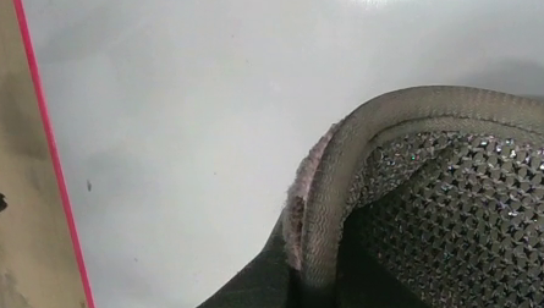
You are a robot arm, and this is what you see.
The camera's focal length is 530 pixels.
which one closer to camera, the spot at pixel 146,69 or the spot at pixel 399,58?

the spot at pixel 399,58

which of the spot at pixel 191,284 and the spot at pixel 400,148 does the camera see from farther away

the spot at pixel 191,284

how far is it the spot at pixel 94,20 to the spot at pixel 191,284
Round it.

11 centimetres

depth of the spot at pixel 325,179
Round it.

10 centimetres

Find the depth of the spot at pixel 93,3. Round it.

21 centimetres

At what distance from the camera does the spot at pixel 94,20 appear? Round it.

21 centimetres

